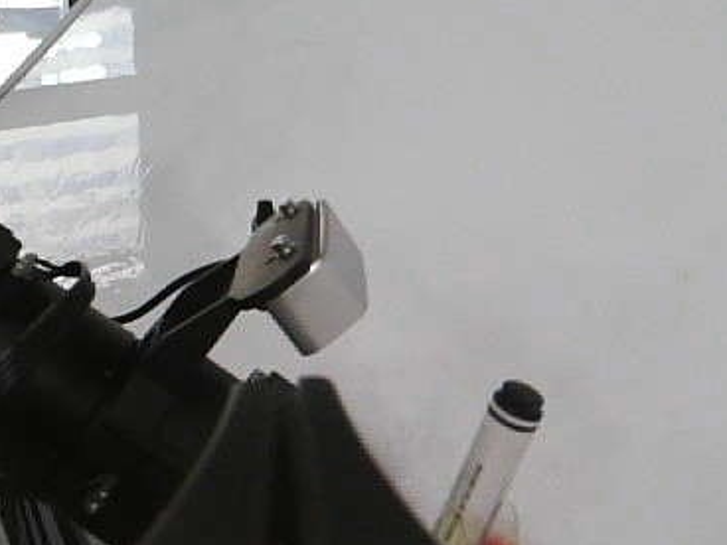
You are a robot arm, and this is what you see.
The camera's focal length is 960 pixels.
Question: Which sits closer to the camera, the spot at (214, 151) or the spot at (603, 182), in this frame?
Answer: The spot at (603, 182) is closest.

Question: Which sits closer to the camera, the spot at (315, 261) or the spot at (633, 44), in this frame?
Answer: The spot at (315, 261) is closest.

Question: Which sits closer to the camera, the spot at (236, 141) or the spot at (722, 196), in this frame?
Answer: The spot at (722, 196) is closest.

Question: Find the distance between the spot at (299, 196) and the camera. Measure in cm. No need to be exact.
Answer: Depth: 53 cm.

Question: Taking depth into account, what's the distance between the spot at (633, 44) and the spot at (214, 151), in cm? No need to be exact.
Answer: roughly 27 cm

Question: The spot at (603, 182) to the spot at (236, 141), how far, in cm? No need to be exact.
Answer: It comes to 26 cm.

